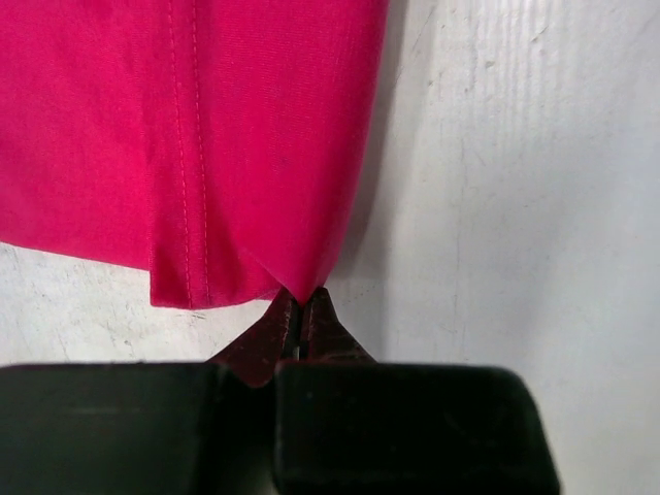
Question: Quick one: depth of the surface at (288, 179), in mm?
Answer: Maybe 142 mm.

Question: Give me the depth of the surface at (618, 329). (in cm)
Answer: 14.8 cm, roughly.

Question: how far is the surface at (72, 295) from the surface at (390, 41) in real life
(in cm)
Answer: Straight line: 17.7 cm.

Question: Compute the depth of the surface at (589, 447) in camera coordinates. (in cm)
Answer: About 17.1 cm from the camera.

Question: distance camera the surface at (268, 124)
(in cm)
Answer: That's 13.9 cm.

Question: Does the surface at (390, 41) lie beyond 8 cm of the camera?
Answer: Yes.

